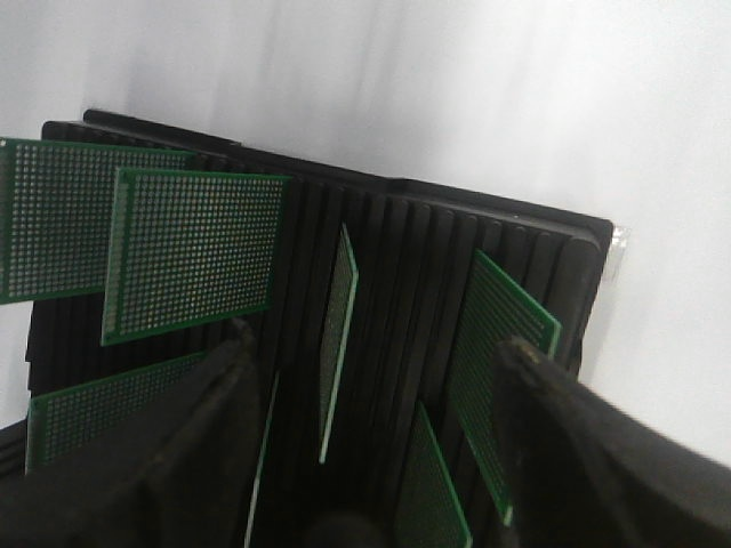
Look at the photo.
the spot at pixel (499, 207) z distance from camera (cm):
24.7
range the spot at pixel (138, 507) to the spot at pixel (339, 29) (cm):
23.9
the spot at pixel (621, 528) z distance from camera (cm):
7.2
